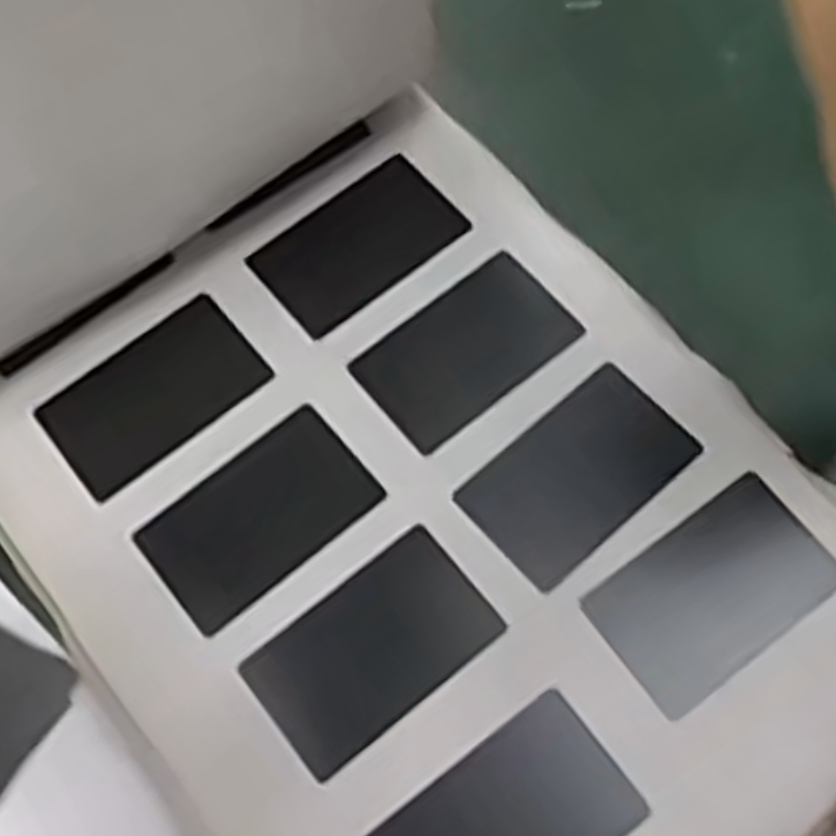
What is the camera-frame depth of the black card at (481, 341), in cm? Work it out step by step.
Edge pixels: (385, 412), (546, 289)
Actual size across the view ≈ 8.2 cm
Size in pixels = √((546 − 385)² + (412 − 289)²) = 203 px
Focal length ≈ 1160 px
Depth = focal length × actual size / size in pixels = 1160 × 8.2 / 203 = 46.9 cm
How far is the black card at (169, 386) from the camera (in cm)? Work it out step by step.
Edge pixels: (64, 458), (238, 330)
Actual size across the view ≈ 8.8 cm
Size in pixels = √((238 − 64)² + (458 − 330)²) = 216 px
Depth = focal length × actual size / size in pixels = 1160 × 8.8 / 216 = 47.3 cm
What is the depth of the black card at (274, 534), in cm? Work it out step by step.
Edge pixels: (168, 589), (347, 448)
Actual size across the view ≈ 8.7 cm
Size in pixels = √((347 − 168)² + (589 − 448)²) = 228 px
Depth = focal length × actual size / size in pixels = 1160 × 8.7 / 228 = 44.3 cm
